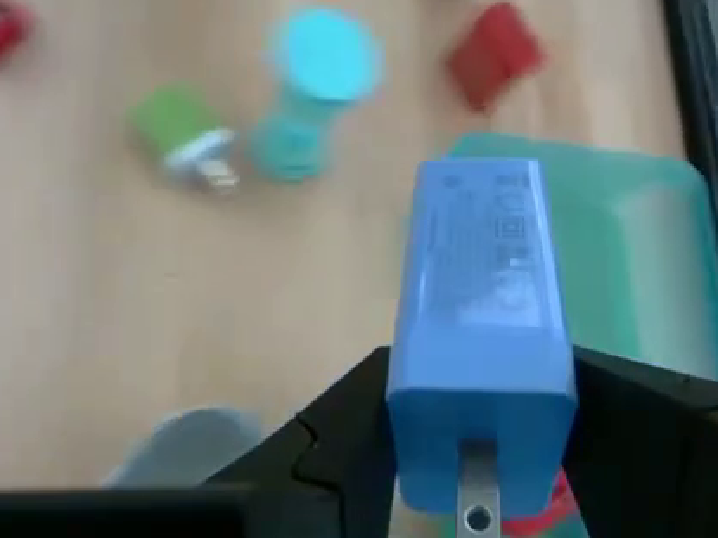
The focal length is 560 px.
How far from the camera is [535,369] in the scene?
0.261 ft

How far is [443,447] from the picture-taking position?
0.288 ft

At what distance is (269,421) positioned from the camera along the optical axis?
0.295 meters

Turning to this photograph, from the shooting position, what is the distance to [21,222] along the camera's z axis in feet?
0.933

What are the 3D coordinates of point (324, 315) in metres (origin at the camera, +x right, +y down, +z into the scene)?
(-0.018, 0.026, 0.317)

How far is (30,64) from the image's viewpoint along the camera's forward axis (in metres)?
0.303

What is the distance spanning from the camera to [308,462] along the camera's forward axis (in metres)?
0.062

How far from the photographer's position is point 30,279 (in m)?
0.279

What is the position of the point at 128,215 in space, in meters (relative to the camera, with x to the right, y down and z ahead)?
(-0.115, -0.027, 0.300)

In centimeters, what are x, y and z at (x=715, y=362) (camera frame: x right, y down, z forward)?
(22.1, 5.8, 32.4)

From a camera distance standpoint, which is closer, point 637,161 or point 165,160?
point 165,160

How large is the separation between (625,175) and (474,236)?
0.301 meters

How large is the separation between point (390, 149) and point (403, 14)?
10.2 cm

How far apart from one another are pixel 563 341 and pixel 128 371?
24.7 centimetres

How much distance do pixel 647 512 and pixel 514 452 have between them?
0.026 m

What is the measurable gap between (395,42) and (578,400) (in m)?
0.340

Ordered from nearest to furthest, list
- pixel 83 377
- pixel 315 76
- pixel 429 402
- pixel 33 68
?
1. pixel 429 402
2. pixel 315 76
3. pixel 83 377
4. pixel 33 68

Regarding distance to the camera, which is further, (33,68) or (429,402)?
(33,68)

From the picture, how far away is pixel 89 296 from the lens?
0.935 ft

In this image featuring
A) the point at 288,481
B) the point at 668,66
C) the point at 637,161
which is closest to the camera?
the point at 288,481

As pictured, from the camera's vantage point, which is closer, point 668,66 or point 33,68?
point 33,68

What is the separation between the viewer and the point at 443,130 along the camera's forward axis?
1.215 feet
